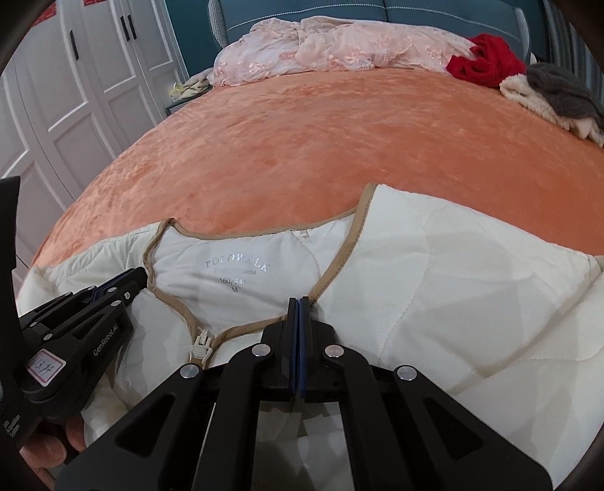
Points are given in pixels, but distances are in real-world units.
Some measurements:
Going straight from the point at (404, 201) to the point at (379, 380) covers 100 millimeters.
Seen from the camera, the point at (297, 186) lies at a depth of 180 millimeters.
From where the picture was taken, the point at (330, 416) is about 76 millimeters away.
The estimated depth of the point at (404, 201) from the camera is 127 millimeters.
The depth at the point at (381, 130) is 231 millimeters.
